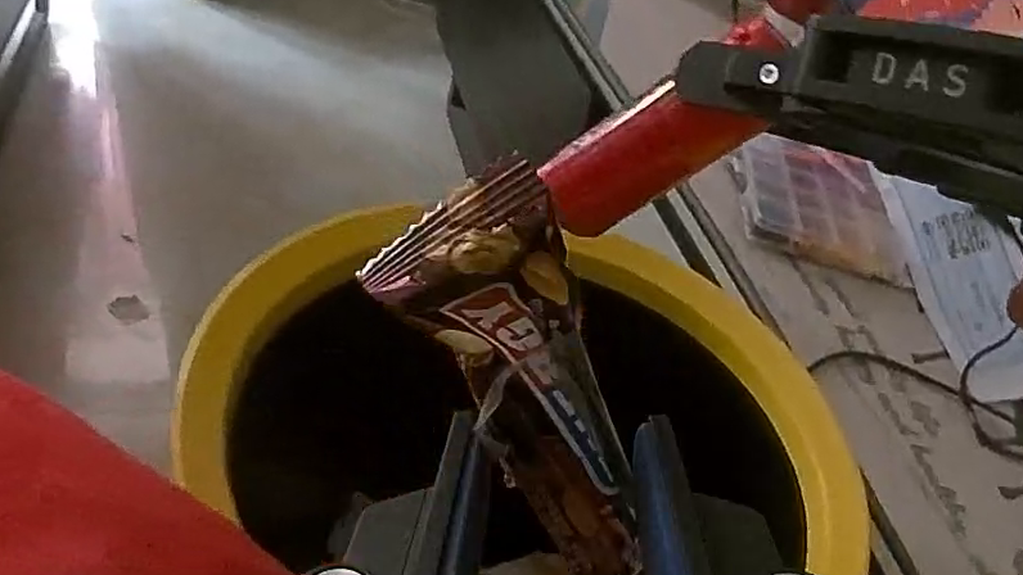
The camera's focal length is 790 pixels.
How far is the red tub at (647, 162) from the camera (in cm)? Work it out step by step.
Actual span ≈ 2.9 cm
Edge pixels: (621, 110), (671, 187)
Apparent span = √((671 - 621)² + (187 - 110)²) = 92 px
Depth = focal length × actual span / apparent span = 790 × 2.9 / 92 = 24.9 cm
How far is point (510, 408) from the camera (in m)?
0.116
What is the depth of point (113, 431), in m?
0.765
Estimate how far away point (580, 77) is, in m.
0.781
